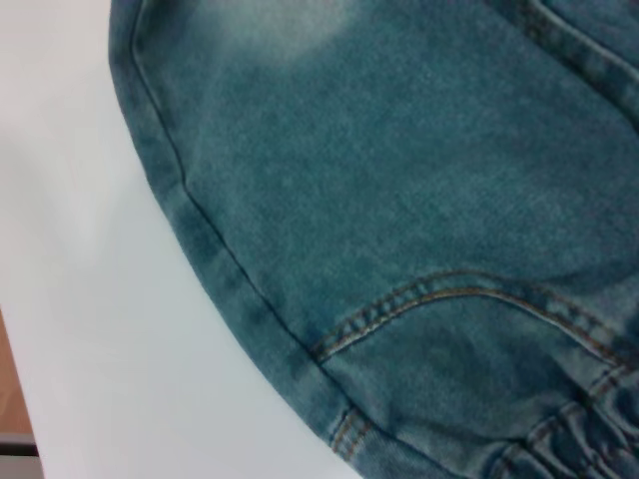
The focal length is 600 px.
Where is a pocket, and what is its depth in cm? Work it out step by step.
Position in the image: (462, 359)
Edge pixels: (378, 426), (553, 294)
Span in pixels = sqrt((553 - 378)^2 + (426 - 294)^2) = 219 px
Physical span: about 7.9 cm
Distance from the camera = focal length * physical span / span in pixels = 600 * 7.9 / 219 = 21.6 cm
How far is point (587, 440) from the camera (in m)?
0.201
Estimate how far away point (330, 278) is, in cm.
24.9
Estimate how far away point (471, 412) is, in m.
0.215
